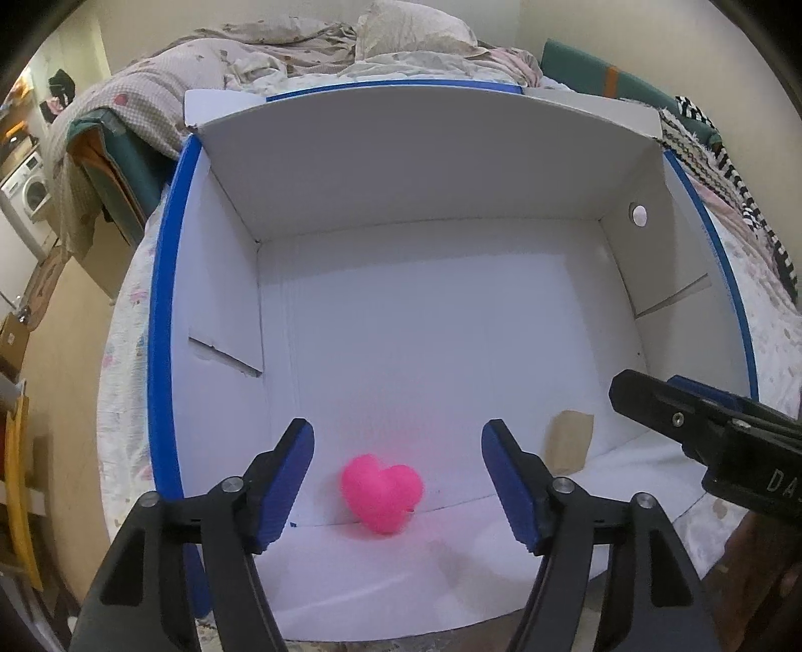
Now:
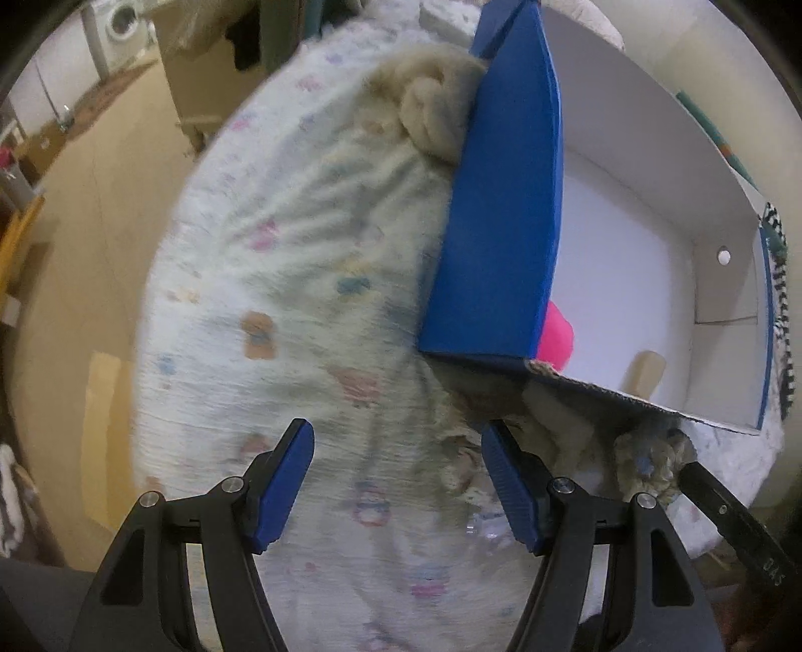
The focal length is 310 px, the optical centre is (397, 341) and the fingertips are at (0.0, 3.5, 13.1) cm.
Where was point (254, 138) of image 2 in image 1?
[119, 372]
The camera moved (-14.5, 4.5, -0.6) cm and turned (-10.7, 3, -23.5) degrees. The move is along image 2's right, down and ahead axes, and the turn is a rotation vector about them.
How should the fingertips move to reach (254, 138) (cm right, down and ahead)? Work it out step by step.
In image 1: (119, 372)
Lens distortion: too large to triangulate
Depth ≈ 18.7 cm
Right of the camera ≈ -11.3 cm
Down from the camera ≈ -16.0 cm
Offset = (right, down, depth) − fingertips = (-11.3, -16.0, 18.7) − (0.0, 3.5, 13.1) = (-11.3, -19.5, 5.6) cm
If I closed now, would that point be between the fingertips? no
